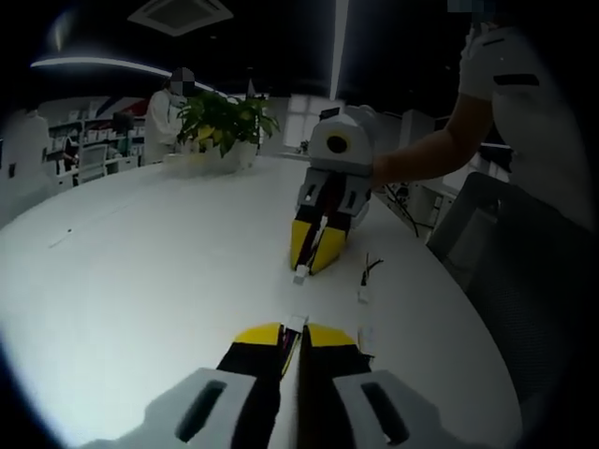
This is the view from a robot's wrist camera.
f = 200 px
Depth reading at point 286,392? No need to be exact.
I'd say 8 centimeters.
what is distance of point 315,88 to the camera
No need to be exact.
Looks like 406 centimeters.
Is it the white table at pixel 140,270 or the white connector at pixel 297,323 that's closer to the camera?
The white connector sits closer.
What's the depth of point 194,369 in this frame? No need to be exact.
Around 8 centimeters.
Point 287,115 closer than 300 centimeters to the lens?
no
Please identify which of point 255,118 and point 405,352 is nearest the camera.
That would be point 405,352.
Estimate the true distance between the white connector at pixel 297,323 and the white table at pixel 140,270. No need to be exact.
They're about 16 centimeters apart.
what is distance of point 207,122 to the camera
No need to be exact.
Depth: 52 centimeters.
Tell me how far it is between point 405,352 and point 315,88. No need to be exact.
It comes to 545 centimeters.
